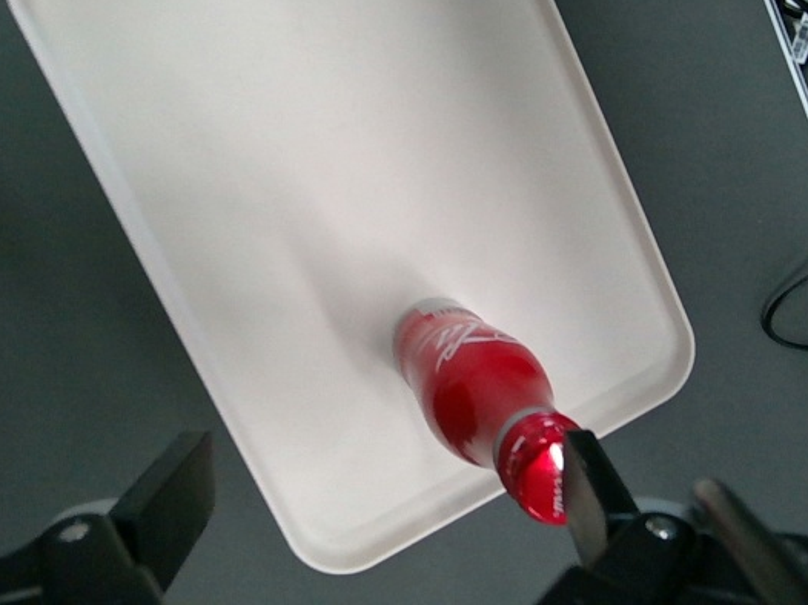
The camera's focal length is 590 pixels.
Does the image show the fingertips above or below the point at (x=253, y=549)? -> The fingertips appear above the point at (x=253, y=549) in the image.
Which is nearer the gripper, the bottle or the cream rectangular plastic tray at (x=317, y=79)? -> It's the bottle that's closer.
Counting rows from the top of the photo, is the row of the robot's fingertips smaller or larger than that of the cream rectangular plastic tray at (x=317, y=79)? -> The row number is larger for the robot's fingertips.
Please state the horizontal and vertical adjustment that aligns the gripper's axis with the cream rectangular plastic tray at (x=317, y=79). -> Go 4.4 cm to the left and 11.6 cm up.
